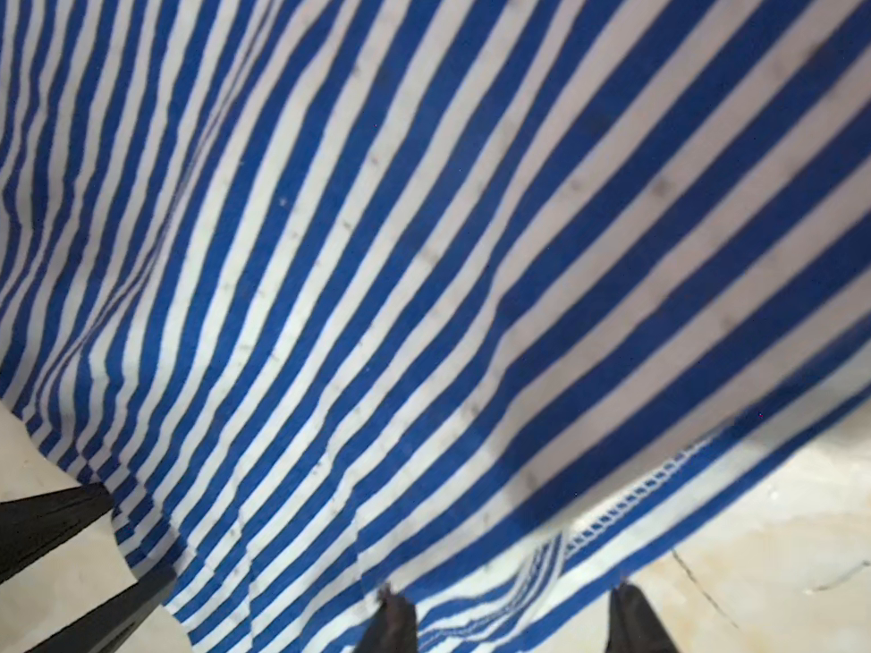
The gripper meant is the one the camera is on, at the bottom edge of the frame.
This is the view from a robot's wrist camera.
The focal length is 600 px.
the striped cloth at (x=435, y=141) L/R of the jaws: left
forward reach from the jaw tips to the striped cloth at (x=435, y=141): 58 millimeters
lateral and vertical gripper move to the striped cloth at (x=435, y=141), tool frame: left 17 millimeters, then up 58 millimeters
